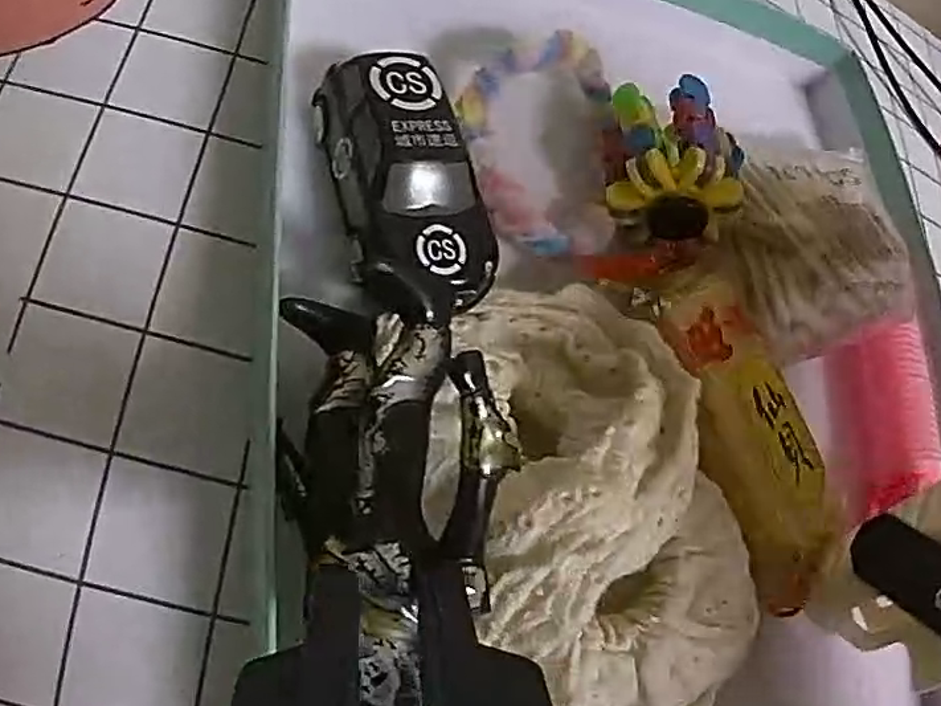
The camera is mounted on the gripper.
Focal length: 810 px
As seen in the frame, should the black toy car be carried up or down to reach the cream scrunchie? Down.
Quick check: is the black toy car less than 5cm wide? Yes.
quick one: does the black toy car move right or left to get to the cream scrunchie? Right.
